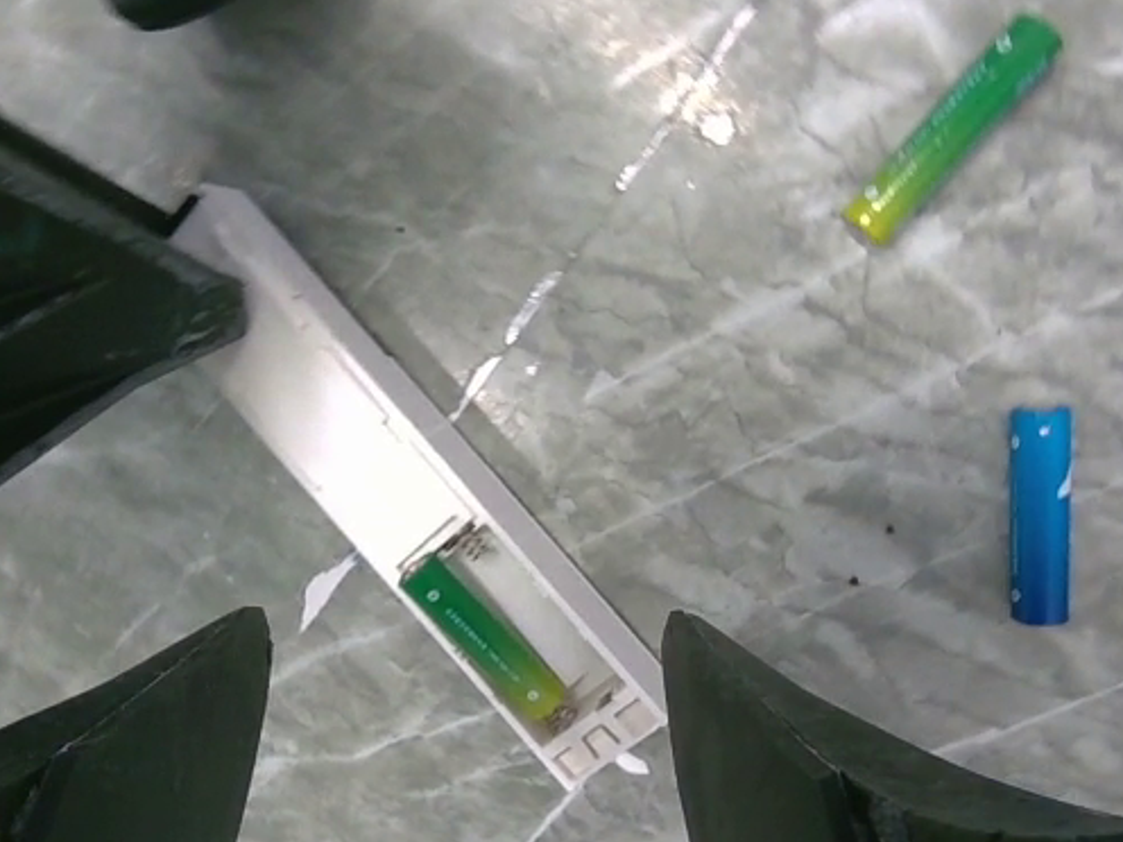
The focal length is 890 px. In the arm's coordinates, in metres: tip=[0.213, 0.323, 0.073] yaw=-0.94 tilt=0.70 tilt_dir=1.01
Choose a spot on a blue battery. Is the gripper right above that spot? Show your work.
Blue battery: at (1040, 512)
Spot straight below the gripper: (527, 565)
Gap right in the image ≈ 0.097 m
Gap up in the image ≈ 0.014 m
Image right, in the arm's axes = (cos(yaw), sin(yaw)) = (cos(-0.94), sin(-0.94)) = (0.590, -0.808)
Image up, in the arm's axes = (-sin(yaw), cos(yaw)) = (0.808, 0.590)
Move = gap right × image right + gap up × image up = 0.097 × (0.590, -0.808) + 0.014 × (0.808, 0.590) = (0.069, -0.070) m
New position = tip + move = (0.213, 0.323) + (0.069, -0.070) = (0.282, 0.253) m
Distance to move = √(0.069² + (-0.070)²) = 0.098 m
Lined up (within 0.02 m)? 0.098 ≥ 0.02, so no
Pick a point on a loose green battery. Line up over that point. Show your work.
Loose green battery: at (954, 123)
Spot straight below the gripper: (527, 565)
Gap right in the image ≈ 0.074 m
Gap up in the image ≈ 0.085 m
Image right, in the arm's axes = (cos(yaw), sin(yaw)) = (cos(-0.94), sin(-0.94)) = (0.590, -0.808)
Image up, in the arm's axes = (-sin(yaw), cos(yaw)) = (0.808, 0.590)
Move = gap right × image right + gap up × image up = 0.074 × (0.590, -0.808) + 0.085 × (0.808, 0.590) = (0.112, -0.010) m
New position = tip + move = (0.213, 0.323) + (0.112, -0.010) = (0.325, 0.313) m
Distance to move = √(0.112² + (-0.010)²) = 0.112 m
Lined up already (within 0.02 m)? 0.112 ≥ 0.02, so no
